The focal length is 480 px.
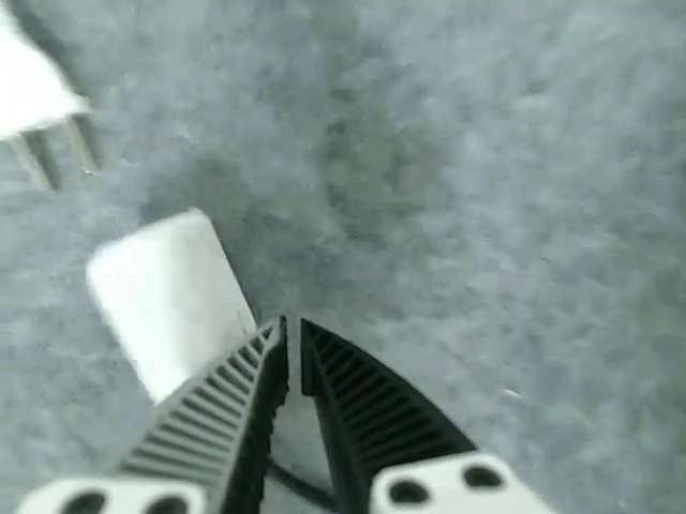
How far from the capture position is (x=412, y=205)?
0.465ft

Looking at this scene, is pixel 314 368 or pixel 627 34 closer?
pixel 314 368

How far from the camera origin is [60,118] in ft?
0.41

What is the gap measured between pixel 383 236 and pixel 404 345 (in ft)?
0.11

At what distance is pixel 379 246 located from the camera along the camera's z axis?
0.14 metres

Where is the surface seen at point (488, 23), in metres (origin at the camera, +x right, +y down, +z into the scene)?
(0.043, -0.070, 0.144)

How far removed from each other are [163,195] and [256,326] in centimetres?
4.4

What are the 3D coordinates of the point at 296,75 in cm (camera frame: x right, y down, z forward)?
(-1.3, -5.1, 13.6)

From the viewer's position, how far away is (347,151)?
5.45 inches

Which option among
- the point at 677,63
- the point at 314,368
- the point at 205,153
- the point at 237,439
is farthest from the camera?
the point at 677,63

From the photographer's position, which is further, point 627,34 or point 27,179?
point 627,34

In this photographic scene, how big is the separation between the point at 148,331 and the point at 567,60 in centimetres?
14.3

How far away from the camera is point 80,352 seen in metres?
0.13

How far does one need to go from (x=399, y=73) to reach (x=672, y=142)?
0.09 meters

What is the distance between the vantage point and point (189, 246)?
4.89 inches

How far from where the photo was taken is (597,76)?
15.0cm

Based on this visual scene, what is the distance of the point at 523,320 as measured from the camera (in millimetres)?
148

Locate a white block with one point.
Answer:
(166, 295)
